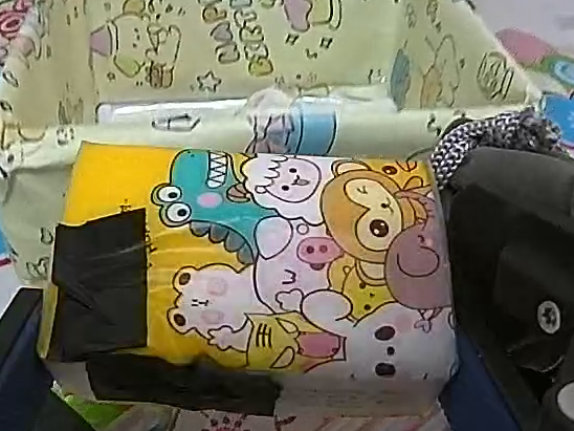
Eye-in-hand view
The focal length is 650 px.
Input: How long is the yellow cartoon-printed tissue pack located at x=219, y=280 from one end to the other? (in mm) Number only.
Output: 72
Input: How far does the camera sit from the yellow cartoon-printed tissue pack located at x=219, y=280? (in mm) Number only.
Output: 111
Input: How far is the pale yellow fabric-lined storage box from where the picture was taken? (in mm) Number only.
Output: 352
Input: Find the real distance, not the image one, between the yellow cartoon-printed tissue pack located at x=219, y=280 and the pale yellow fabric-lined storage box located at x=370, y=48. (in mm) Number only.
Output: 263
